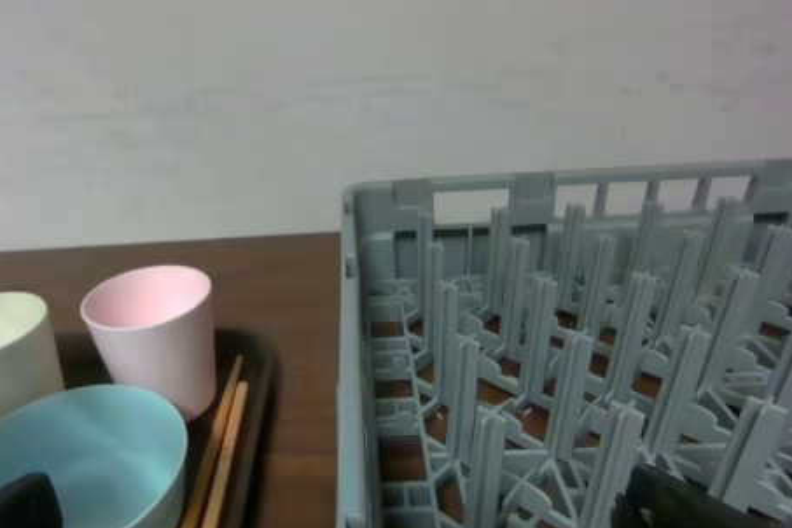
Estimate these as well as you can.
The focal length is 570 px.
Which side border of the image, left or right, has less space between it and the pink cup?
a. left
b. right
a.
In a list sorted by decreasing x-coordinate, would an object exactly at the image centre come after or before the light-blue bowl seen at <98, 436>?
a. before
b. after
a.
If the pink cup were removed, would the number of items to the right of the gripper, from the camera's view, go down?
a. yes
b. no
b.
